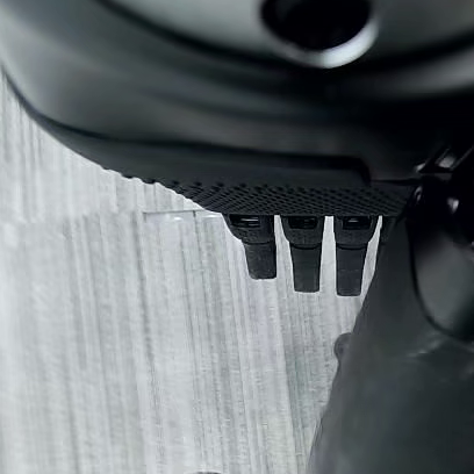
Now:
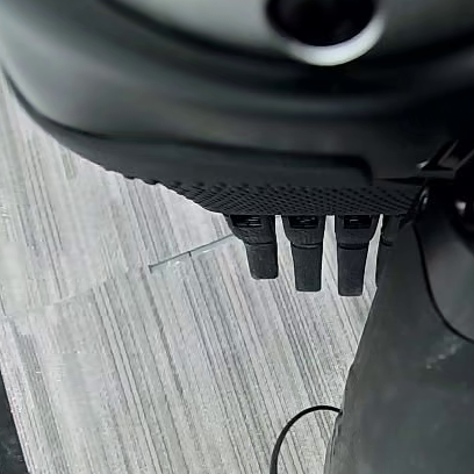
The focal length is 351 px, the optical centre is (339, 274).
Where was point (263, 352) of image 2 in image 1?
[251, 338]
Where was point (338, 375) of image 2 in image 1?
[324, 379]
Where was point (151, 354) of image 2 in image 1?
[125, 311]
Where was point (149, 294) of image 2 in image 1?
[136, 244]
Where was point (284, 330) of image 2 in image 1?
[279, 321]
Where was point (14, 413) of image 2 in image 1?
out of view
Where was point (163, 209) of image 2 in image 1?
hidden
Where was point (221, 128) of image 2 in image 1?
on the gripper
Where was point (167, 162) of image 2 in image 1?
on the gripper
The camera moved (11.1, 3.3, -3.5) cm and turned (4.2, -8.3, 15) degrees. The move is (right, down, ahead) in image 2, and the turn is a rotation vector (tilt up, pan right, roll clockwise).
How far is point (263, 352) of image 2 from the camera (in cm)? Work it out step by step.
Same point in image 1: (251, 338)
Lens distortion: small
Corrected for the turn = (251, 338) rotated by (-4.2, 8.3, -15) degrees = (325, 377)
Shift in x = 325 - 263 = 62 px
Pixels from centre = 325 - 339 = -14 px
Depth = (focal length * move right - pixels from centre * move ahead) / shift = (351 * 11.1 - (-14) * (-3.5)) / 62 = (3896.1 - 49) / 62 = 3847.1 / 62 = 62.0 cm
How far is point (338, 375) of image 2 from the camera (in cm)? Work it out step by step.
Same point in image 1: (324, 379)
Lens distortion: small
Corrected for the turn = (324, 379) rotated by (-4.2, 8.3, -15) degrees = (407, 402)
Shift in x = 407 - 338 = 69 px
Pixels from centre = 407 - 339 = 68 px
Depth = (focal length * move right - pixels from centre * move ahead) / shift = (351 * 11.1 - 68 * (-3.5)) / 69 = (3896.1 - (-238)) / 69 = 4134.1 / 69 = 59.9 cm
